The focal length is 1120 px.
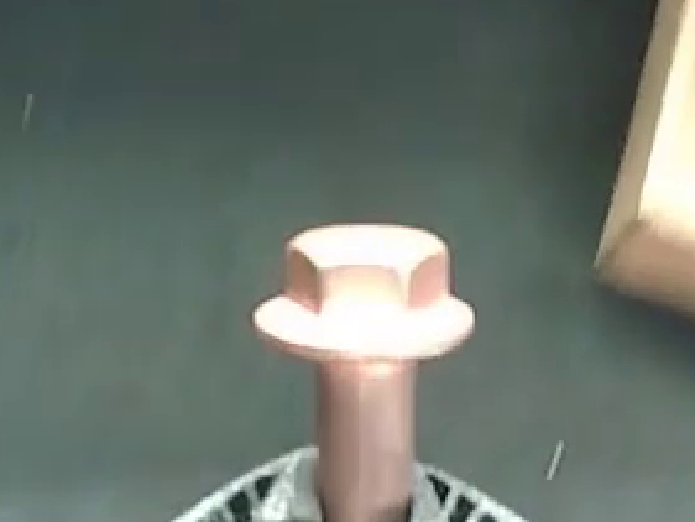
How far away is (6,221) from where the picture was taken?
1.091 feet

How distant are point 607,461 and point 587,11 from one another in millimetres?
181

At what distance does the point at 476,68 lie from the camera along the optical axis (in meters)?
0.403

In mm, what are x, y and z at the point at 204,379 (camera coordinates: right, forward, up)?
(-41, 324, -34)

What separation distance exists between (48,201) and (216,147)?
0.177 feet

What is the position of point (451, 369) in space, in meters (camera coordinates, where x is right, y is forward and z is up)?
(0.032, 0.346, -0.034)

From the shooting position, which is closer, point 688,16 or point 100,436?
point 100,436

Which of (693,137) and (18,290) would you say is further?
(693,137)

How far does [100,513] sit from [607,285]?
0.180 metres

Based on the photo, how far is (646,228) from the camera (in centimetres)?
36.0

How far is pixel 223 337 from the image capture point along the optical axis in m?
0.332

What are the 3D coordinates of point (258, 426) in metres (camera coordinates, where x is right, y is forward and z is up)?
(-0.025, 0.321, -0.047)

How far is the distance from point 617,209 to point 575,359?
2.28 inches

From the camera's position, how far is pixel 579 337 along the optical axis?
363 millimetres

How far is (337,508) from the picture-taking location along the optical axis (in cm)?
12.2

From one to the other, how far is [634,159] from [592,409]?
9.2cm

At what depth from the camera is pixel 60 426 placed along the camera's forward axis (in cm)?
30.9

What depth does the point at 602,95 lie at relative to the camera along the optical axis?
0.413 metres

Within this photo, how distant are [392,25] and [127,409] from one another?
0.169m

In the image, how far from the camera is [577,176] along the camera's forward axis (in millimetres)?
392
